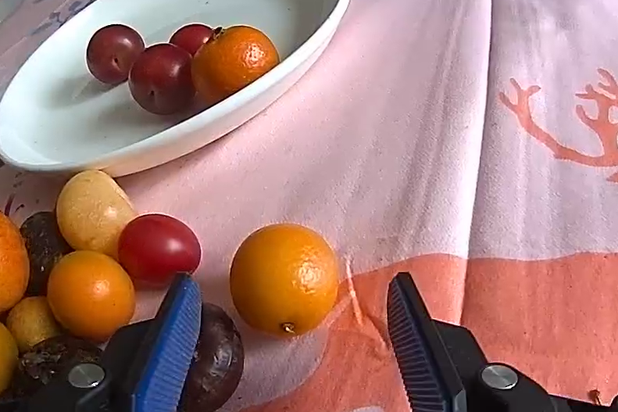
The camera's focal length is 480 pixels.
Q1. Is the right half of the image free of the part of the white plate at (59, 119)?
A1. Yes.

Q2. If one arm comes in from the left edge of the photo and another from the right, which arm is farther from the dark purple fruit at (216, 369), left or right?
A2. Right.

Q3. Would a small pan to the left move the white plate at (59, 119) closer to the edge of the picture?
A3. No.

